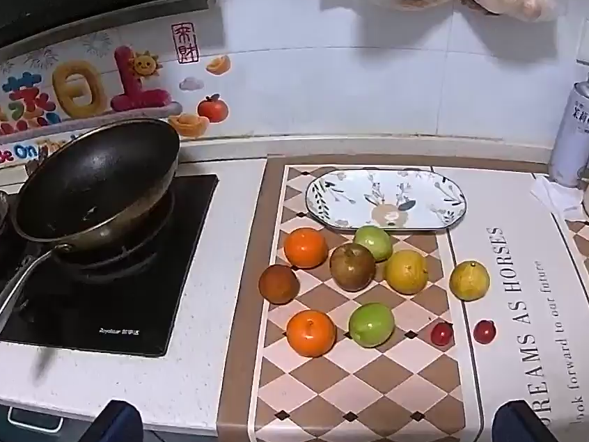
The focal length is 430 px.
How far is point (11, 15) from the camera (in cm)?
40.3
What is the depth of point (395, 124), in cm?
78.5
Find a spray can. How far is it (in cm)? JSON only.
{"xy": [585, 112], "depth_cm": 63.0}
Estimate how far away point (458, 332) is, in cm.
56.2
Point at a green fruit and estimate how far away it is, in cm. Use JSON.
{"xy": [372, 322], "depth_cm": 53.5}
